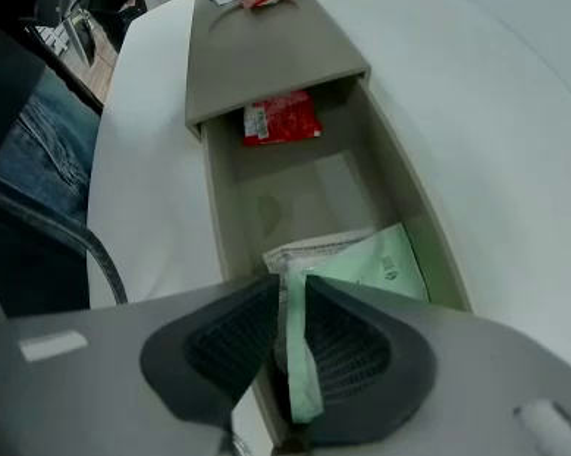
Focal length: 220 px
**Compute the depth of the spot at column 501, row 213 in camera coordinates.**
Approx. 13.4cm.

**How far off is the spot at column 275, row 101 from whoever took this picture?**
Approx. 15.7cm.

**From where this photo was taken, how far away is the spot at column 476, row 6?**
Approx. 16.0cm.

